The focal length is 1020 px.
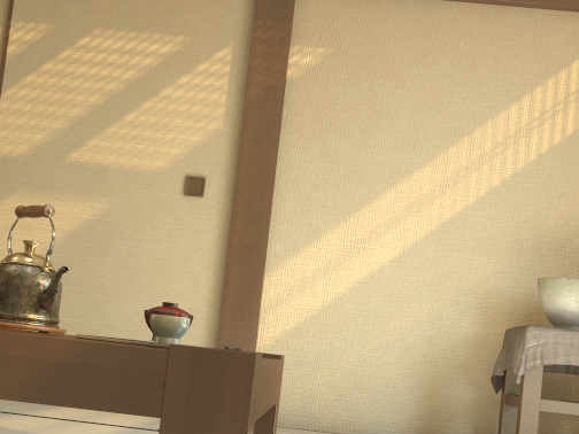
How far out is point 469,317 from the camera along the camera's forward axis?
16.5 feet

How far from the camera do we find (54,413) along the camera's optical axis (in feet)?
13.7

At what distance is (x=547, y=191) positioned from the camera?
16.7ft

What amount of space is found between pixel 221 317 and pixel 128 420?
0.89 meters

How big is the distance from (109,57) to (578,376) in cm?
284

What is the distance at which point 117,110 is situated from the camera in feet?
17.2

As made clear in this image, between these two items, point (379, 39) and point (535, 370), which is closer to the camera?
point (535, 370)

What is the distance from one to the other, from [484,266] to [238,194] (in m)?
1.27

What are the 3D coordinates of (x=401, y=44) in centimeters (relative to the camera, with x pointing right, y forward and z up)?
(57, 522, 87)

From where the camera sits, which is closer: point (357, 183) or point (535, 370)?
point (535, 370)

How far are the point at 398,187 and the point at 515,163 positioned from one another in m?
0.59

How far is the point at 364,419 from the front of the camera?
4966 mm

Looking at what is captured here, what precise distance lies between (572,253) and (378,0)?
1.60m

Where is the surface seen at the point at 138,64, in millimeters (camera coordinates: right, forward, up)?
(-778, 5261, 782)

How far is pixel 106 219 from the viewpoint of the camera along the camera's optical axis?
5155 millimetres

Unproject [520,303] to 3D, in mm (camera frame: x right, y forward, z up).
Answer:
(1136, 5015, -427)

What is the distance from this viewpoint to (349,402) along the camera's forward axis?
4.98 meters

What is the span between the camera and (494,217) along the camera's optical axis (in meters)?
5.08

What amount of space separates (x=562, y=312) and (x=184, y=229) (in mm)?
1878

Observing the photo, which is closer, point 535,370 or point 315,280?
point 535,370

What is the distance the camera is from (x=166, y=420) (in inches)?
58.1
